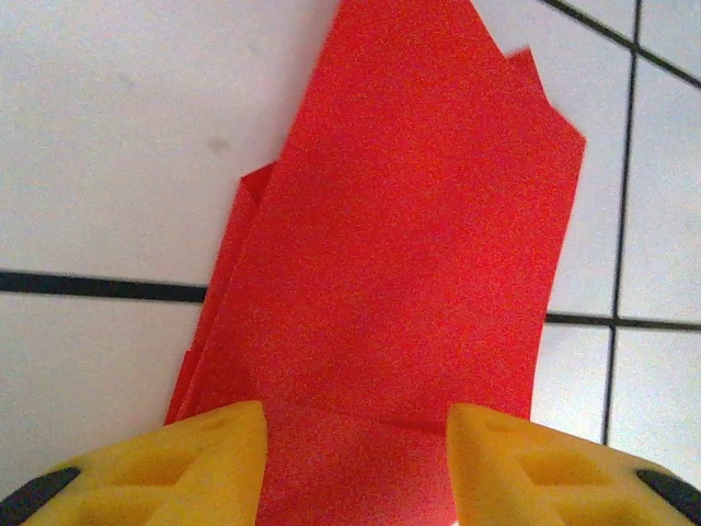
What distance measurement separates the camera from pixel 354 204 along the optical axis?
0.103 meters

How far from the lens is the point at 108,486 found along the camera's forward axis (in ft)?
0.197

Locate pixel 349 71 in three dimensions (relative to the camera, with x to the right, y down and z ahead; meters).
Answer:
(0.000, -0.046, 0.102)

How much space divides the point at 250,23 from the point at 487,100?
0.068 meters

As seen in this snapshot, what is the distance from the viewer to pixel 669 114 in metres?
0.168

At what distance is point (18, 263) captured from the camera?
0.075 meters

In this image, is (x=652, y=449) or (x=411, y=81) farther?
(x=652, y=449)

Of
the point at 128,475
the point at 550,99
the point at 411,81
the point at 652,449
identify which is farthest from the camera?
the point at 652,449

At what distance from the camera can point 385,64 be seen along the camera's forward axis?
106mm

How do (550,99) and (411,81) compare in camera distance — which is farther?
(550,99)

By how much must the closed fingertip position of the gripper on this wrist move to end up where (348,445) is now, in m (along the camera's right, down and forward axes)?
(-0.001, 0.009, 0.009)

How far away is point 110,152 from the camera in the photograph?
0.081 m

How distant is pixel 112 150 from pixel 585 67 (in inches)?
5.76

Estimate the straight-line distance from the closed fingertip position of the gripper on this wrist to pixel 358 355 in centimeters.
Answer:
1.6

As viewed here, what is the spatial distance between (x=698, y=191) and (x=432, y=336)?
5.84 inches

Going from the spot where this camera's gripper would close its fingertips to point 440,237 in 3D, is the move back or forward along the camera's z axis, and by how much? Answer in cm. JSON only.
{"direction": "forward", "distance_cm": 2.1}

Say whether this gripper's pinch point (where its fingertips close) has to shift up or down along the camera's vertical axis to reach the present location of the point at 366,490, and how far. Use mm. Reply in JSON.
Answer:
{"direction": "down", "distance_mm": 21}

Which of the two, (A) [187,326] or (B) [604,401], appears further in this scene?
(B) [604,401]

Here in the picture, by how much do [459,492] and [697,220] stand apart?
167 millimetres

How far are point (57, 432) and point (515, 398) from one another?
0.116 meters

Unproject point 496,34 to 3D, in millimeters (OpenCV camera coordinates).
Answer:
(43, -68, 126)

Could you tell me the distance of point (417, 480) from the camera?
4.42 inches

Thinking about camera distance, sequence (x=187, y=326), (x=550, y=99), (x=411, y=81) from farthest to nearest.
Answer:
(x=550, y=99) > (x=411, y=81) > (x=187, y=326)

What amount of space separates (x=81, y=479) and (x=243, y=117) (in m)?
0.071

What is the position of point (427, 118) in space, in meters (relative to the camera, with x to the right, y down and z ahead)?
(0.021, -0.038, 0.112)

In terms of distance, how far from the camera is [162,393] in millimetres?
86

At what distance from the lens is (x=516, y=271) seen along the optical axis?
0.421ft
